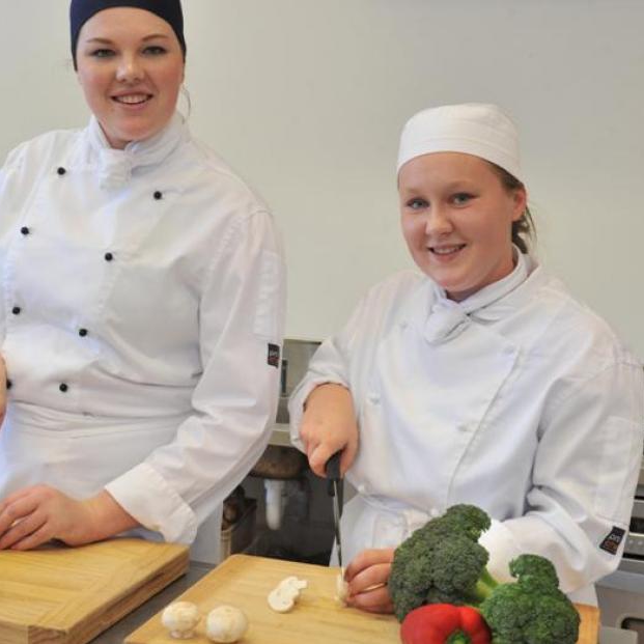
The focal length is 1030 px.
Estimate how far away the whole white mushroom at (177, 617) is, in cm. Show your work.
Opposite edges: (160, 619), (199, 619)
Real size ≈ 3.9 cm
Size in pixels = 199 - 160 = 39 px
Distance = focal length * real size / size in pixels = 1030 * 3.9 / 39 = 103.0 cm
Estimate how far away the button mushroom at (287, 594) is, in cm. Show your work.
Opposite edges: (296, 576), (274, 611)
Real size ≈ 4.5 cm
Size in pixels = sqrt((296 - 274)^2 + (611 - 576)^2) = 41 px
Distance = focal length * real size / size in pixels = 1030 * 4.5 / 41 = 113.0 cm
